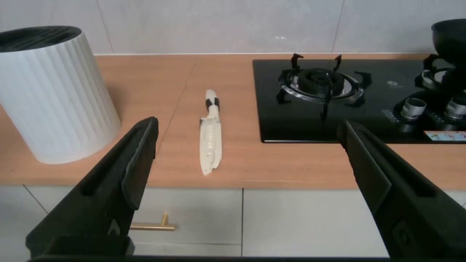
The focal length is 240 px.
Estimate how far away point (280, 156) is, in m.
0.403
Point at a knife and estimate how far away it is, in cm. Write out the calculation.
Position in the image: (210, 132)
Edge pixels: (199, 132), (221, 132)
Size in the image = 221 − 199 = 22 px
Actual size ≈ 4.1 cm
Depth = focal length × actual size / size in the image = 240 × 4.1 / 22 = 44.7 cm
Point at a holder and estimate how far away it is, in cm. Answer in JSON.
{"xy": [54, 91], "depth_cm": 35.6}
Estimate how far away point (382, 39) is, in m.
0.787
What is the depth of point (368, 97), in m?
0.535
